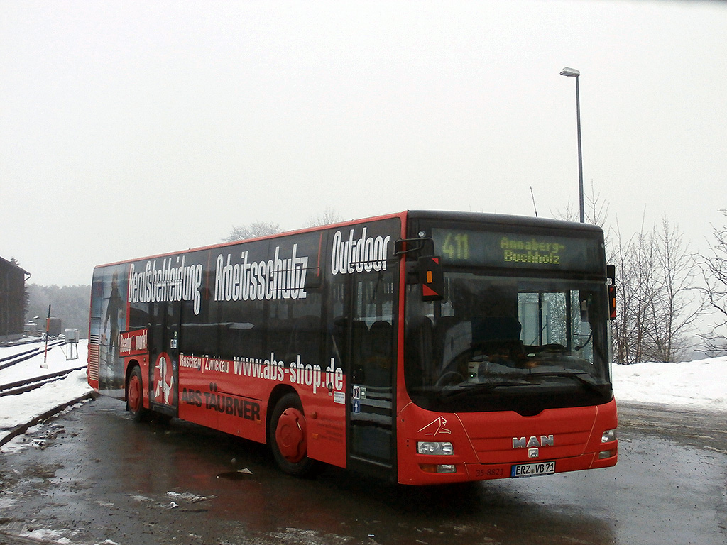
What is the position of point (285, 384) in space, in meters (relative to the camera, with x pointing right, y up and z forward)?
(-0.92, -1.33, 9.28)

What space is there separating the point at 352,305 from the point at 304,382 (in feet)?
4.27

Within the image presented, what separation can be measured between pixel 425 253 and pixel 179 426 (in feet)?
28.4

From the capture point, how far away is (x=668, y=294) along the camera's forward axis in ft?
95.5

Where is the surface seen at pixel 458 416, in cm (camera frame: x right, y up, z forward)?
(83, -126, 688)

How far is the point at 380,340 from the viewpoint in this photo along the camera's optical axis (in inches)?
295

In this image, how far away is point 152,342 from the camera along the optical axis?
1364 cm

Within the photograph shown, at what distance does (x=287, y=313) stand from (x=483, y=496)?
3.07 metres

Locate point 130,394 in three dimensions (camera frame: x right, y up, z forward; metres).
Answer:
(-4.29, -2.25, 14.52)

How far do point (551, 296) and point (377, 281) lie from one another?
5.54 feet

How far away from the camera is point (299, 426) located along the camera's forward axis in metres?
8.88

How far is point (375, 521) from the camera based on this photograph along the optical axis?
7105 mm

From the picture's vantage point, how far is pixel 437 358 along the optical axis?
6.99 m

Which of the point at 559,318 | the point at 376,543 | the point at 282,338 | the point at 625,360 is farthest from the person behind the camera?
the point at 625,360

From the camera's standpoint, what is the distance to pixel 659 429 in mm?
13086

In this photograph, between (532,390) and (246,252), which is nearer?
(532,390)

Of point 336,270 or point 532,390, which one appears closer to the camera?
point 532,390

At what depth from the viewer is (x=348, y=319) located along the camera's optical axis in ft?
26.7

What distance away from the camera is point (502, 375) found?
711cm

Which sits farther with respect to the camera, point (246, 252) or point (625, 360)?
point (625, 360)

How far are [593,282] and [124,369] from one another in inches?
393

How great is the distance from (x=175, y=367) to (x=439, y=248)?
6742 mm

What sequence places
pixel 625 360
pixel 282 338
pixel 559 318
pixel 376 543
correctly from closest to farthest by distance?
pixel 376 543
pixel 559 318
pixel 282 338
pixel 625 360
